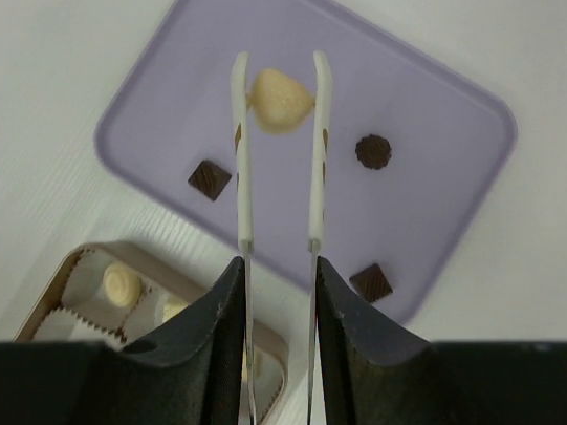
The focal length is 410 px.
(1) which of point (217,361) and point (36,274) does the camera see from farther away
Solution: point (36,274)
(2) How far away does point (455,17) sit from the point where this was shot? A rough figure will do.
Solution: 0.35m
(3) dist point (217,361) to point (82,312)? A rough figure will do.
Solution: 0.29m
